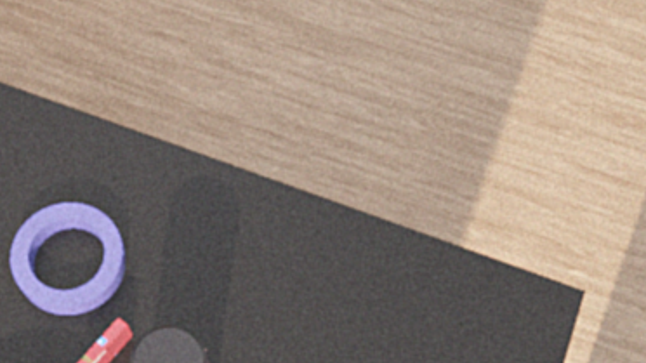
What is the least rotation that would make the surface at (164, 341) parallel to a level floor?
Approximately 0 deg.
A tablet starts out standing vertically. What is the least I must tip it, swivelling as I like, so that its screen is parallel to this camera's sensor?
Approximately 64 deg.
